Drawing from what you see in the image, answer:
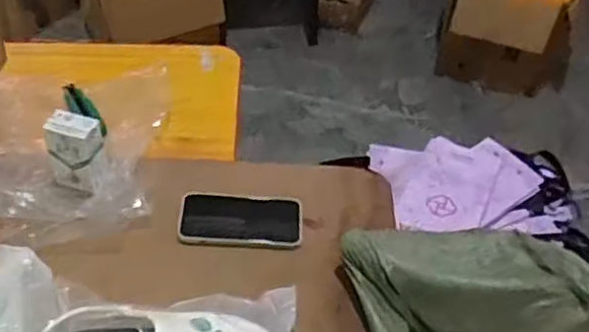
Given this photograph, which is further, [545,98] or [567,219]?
[545,98]

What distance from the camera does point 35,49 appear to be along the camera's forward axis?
1074mm

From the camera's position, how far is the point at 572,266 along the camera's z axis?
0.726m

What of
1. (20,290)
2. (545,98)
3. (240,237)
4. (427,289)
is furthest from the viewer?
(545,98)

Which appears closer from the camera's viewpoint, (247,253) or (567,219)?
(247,253)

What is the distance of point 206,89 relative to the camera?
1.034 m

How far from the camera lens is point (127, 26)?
1.802 metres

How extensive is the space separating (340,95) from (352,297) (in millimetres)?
1262

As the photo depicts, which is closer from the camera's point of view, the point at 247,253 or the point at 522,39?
the point at 247,253

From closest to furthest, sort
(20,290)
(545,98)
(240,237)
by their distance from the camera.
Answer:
(20,290) → (240,237) → (545,98)

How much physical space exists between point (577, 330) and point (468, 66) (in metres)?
1.188

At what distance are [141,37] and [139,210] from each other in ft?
3.620

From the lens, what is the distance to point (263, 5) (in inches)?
79.35

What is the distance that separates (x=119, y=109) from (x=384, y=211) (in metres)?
0.426

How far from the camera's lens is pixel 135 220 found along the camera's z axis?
0.806m

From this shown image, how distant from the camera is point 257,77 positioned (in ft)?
6.663

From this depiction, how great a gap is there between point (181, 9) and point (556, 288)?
4.514 ft

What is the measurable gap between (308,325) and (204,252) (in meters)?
0.159

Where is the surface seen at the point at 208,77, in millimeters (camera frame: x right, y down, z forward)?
(-138, -140, 1052)

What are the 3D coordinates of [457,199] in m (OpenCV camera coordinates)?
(0.233, 0.050, 0.971)

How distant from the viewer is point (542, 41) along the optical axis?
173.3 centimetres

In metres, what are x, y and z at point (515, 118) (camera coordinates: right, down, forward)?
(0.569, -0.119, 1.775)

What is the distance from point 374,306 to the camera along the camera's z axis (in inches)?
29.68
